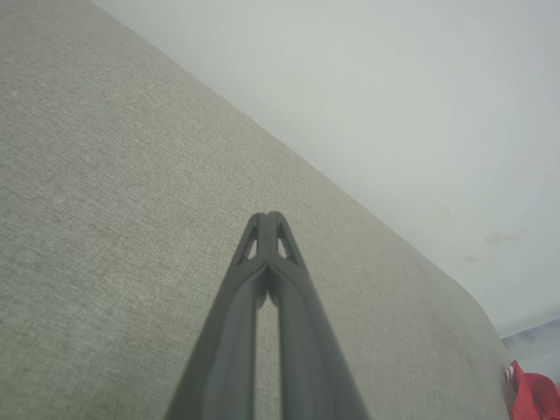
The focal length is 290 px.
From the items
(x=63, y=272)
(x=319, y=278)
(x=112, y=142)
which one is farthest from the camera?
(x=319, y=278)

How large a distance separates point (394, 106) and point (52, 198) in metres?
0.599

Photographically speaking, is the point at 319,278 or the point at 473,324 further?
the point at 473,324

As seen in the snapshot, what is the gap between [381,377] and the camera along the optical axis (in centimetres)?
27.0

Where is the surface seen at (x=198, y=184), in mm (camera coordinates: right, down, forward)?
(-75, -24, 261)

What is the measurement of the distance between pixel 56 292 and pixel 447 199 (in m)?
0.788

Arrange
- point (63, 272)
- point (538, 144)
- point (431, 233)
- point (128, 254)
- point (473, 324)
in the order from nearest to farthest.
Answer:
point (63, 272), point (128, 254), point (473, 324), point (538, 144), point (431, 233)

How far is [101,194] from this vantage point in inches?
7.60

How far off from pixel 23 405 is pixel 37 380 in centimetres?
1.0

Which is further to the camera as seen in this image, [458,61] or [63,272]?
[458,61]

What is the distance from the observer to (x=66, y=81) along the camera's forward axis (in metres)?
0.234

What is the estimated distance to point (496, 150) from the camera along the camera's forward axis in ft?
2.072

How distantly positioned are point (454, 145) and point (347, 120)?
25.0cm

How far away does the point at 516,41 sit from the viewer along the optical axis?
1.638 ft

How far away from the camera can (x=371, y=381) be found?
0.258 m

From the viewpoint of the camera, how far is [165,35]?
1.752 feet

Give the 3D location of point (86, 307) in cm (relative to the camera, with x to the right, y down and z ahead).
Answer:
(-10.5, 5.3, 15.3)

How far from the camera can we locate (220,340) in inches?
2.32

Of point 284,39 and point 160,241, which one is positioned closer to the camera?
point 160,241

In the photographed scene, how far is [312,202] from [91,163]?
25.5cm

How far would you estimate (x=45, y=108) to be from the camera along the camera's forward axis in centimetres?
20.4

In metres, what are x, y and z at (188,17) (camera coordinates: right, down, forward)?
(-0.172, -0.360, 0.514)

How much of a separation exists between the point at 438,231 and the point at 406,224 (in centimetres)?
9.5
